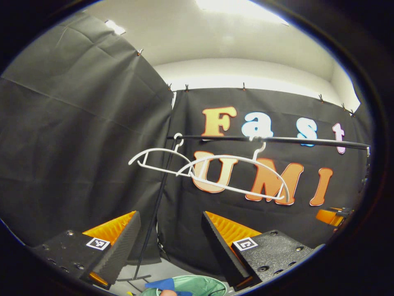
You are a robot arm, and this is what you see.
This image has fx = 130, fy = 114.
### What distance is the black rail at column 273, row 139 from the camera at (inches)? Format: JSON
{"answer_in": 13.2}

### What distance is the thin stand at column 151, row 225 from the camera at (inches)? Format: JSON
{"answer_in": 18.8}

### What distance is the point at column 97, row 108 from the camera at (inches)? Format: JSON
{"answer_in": 18.9}

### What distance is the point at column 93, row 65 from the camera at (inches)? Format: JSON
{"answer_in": 15.1}

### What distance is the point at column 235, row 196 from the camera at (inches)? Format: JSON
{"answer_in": 31.2}

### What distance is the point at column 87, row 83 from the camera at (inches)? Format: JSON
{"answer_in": 15.4}

